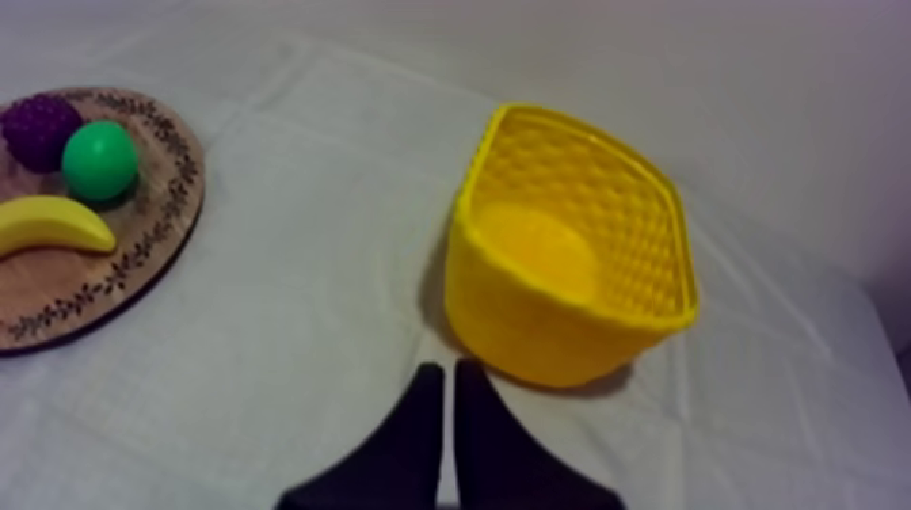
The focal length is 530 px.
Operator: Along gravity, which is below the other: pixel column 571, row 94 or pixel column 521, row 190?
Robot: Pixel column 521, row 190.
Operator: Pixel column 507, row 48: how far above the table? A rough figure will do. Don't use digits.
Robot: Seven centimetres.
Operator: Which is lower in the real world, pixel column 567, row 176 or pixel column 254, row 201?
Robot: Pixel column 254, row 201.
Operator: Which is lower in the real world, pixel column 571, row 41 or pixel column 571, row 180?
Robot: Pixel column 571, row 180.
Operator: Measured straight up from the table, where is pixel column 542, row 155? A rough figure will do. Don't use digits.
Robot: Six centimetres.
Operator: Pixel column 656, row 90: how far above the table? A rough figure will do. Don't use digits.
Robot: Ten centimetres.
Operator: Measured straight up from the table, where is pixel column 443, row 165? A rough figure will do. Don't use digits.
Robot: Zero centimetres.
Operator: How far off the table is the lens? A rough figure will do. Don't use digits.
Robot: Thirty-one centimetres.
